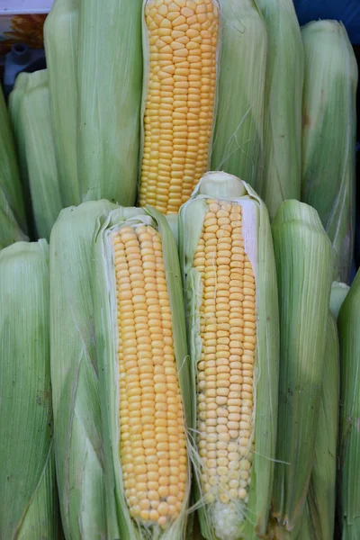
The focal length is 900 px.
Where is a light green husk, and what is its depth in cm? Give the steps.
Pixel: (77, 373)
Edges: (72, 209), (80, 538)
Size in pixels = √((80 − 72)² + (538 − 209)²) = 329 px
Physical size ≈ 21.5 cm
Distance = focal length × physical size / size in pixels = 900 × 21.5 / 329 = 58.8 cm
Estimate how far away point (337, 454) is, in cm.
61.9
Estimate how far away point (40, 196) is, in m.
0.759
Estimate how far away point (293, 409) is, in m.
0.580
